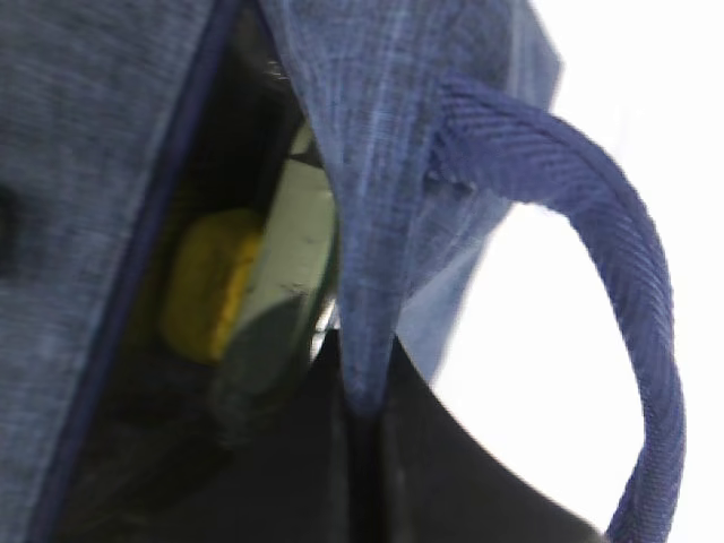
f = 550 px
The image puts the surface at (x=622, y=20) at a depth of 30 centimeters.
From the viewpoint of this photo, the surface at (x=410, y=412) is 9 centimeters away.
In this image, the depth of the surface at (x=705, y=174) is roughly 28 centimeters.
